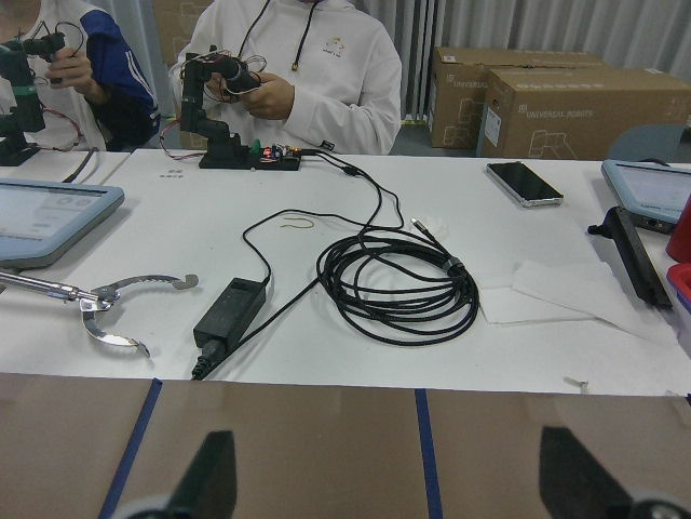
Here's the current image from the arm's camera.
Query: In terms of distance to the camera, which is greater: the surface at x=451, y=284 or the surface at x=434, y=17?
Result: surface at x=434, y=17
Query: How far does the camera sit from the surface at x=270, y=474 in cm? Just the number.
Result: 38.6
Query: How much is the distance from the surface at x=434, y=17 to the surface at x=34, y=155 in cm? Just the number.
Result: 250.9
